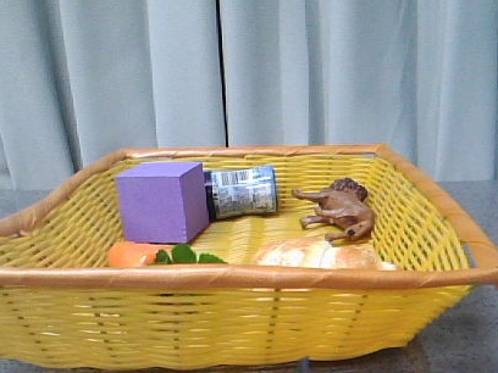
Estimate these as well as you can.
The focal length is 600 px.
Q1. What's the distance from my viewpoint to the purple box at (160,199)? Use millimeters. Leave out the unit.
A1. 511

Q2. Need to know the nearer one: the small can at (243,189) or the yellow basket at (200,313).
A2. yellow basket

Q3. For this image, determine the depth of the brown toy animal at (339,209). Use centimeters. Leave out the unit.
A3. 52.9

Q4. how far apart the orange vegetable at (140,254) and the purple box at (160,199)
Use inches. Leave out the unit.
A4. 5.7

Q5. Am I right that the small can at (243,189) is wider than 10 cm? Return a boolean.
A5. False

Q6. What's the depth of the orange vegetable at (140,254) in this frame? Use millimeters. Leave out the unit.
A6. 376

